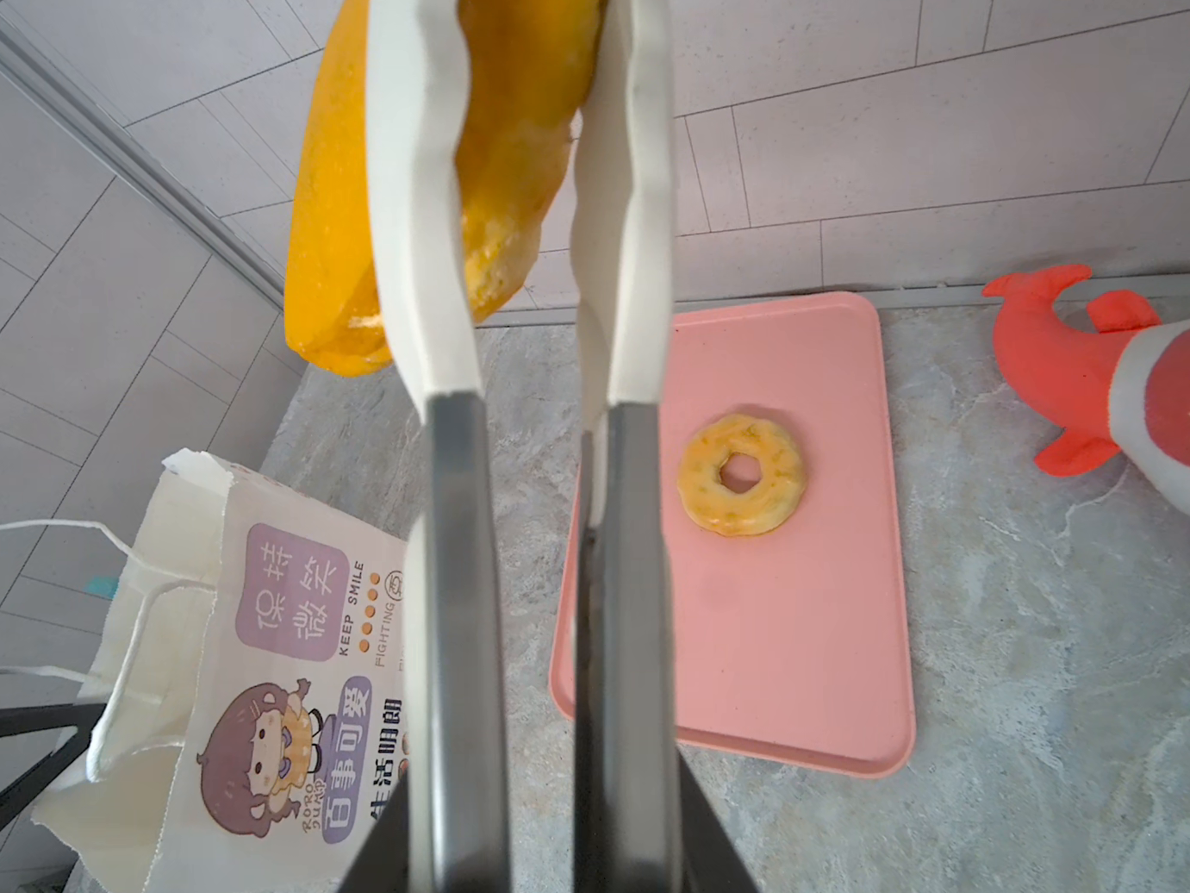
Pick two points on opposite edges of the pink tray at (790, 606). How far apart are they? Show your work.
Physical size ≈ 37.7 cm
Edge pixels: (764, 303), (799, 764)
Apparent size = √((799 − 764)² + (764 − 303)²) = 462 px
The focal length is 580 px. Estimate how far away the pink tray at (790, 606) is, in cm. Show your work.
Distance = focal length × physical size ÷ apparent size = 580 × 37.7 ÷ 462 = 47.3 cm
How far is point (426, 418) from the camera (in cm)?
6.6
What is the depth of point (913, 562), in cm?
43.4
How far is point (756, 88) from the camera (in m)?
0.437
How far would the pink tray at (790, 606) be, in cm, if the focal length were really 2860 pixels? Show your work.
Distance = focal length × physical size ÷ apparent size = 2860 × 37.7 ÷ 462 = 233.4 cm
